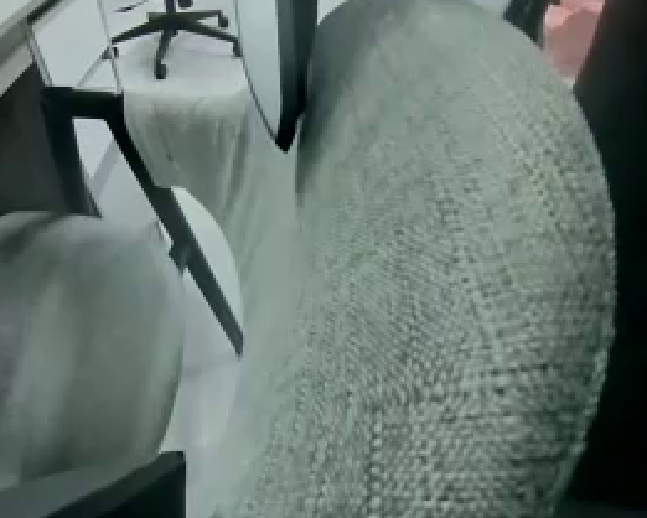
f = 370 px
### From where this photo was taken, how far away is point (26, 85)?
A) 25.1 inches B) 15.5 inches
B

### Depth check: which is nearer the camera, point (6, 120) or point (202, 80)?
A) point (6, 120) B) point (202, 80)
A

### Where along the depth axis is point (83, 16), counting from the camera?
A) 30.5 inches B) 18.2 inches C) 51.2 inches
B

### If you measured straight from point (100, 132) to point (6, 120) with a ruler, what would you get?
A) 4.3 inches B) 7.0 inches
B

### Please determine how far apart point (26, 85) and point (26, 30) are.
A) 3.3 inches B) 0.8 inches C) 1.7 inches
A

